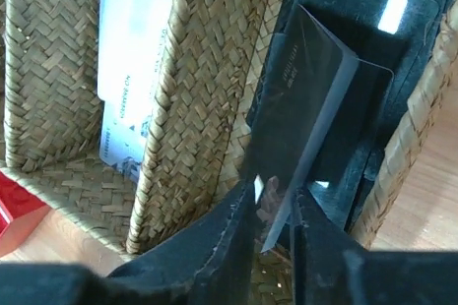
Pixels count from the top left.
Q: What distance is the red block from the robot's fingertips in centimeters? Number only.
A: 23.0
